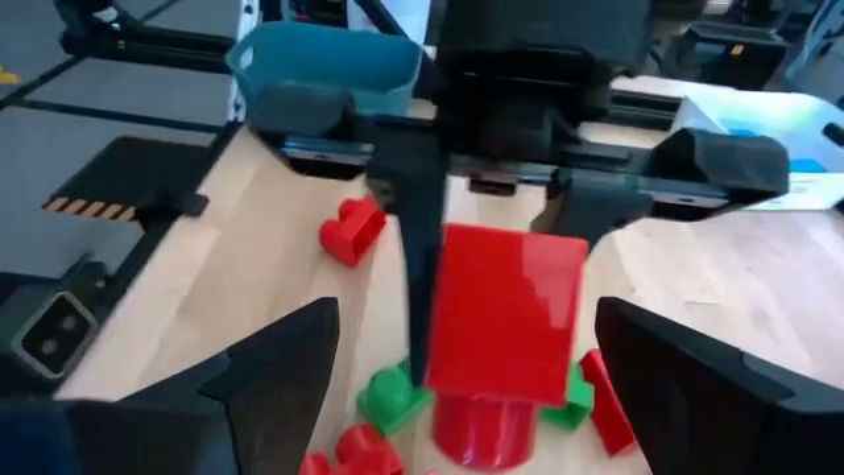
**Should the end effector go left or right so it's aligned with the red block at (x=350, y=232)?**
left

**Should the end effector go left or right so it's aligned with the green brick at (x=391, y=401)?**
left

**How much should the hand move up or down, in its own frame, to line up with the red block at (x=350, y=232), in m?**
0.063 meters down

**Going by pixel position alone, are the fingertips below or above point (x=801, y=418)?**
above

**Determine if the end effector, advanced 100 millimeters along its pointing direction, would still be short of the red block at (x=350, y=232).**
yes

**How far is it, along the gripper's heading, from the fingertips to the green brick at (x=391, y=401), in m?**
0.110 meters

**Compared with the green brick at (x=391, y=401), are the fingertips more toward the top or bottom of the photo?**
top

